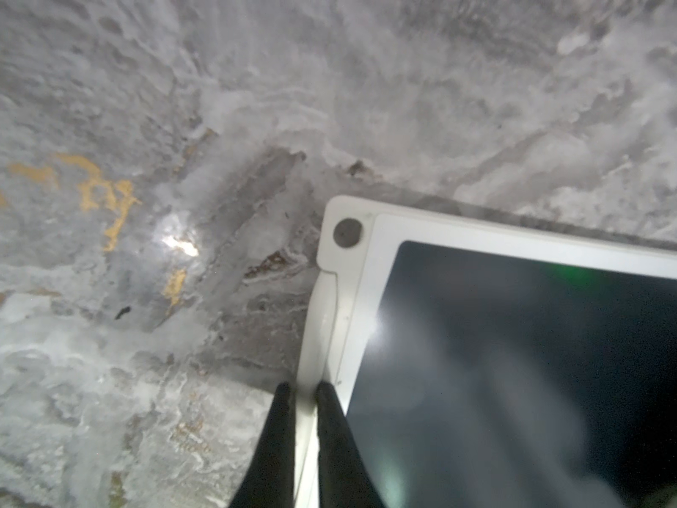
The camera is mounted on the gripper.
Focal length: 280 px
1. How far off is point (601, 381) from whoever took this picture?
10.3 centimeters.
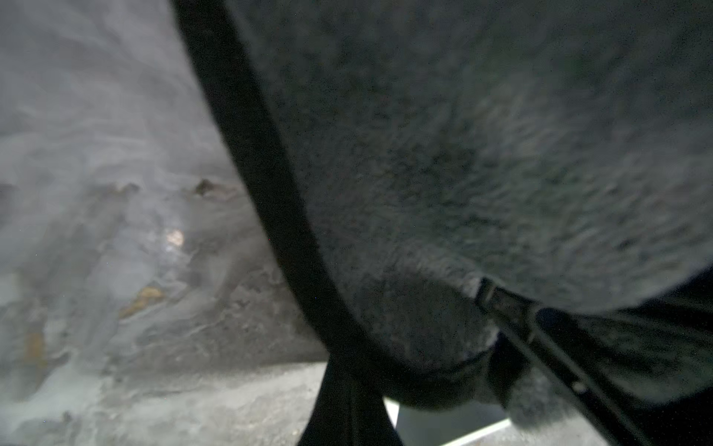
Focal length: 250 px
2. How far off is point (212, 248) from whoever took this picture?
6.7 centimeters.
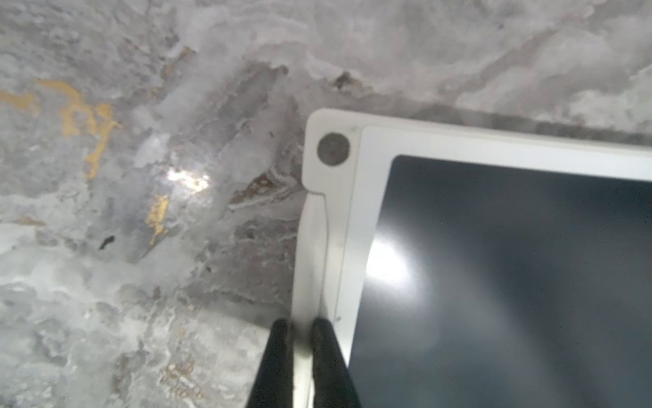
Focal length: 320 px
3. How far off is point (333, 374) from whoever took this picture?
7.8 centimeters.
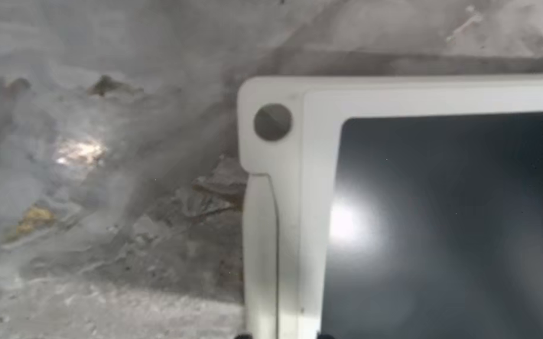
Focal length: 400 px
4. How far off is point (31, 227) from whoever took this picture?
9.3 centimeters.
